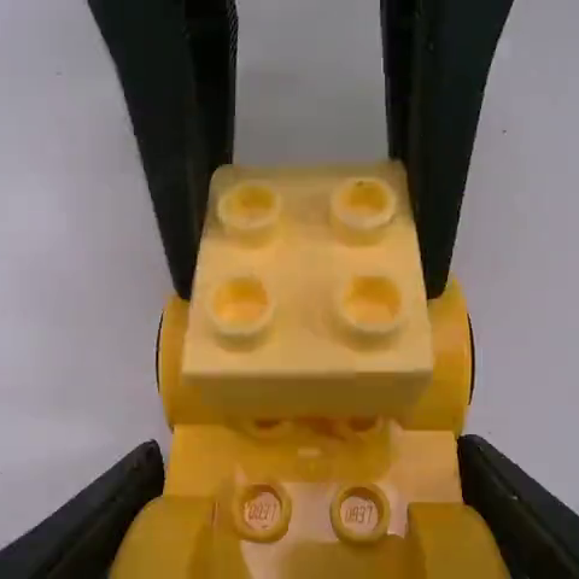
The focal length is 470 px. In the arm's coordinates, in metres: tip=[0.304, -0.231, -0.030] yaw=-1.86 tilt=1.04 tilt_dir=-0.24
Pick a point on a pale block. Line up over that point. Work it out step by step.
Pale block: at (306, 282)
Going straight down, the gripper lands at: (310, 464)
Offset right in the image ≈ 0.003 m
Offset up in the image ≈ 0.014 m
Image right, in the arm's axes = (cos(yaw), sin(yaw)) = (cos(-1.86), sin(-1.86)) = (-0.285, -0.958)
Image up, in the arm's axes = (-sin(yaw), cos(yaw)) = (0.958, -0.285)
Move = offset right * image right + offset up * image up = 0.003 * (-0.285, -0.958) + 0.014 * (0.958, -0.285) = (0.013, -0.007) m
Target = tip + move = (0.304, -0.231) + (0.013, -0.007) = (0.317, -0.238) m
Length of the move = sqrt(0.013^2 + (-0.007)^2) = 0.015 m
Lined up already (within 0.02 m)? 0.015 < 0.02, so yes
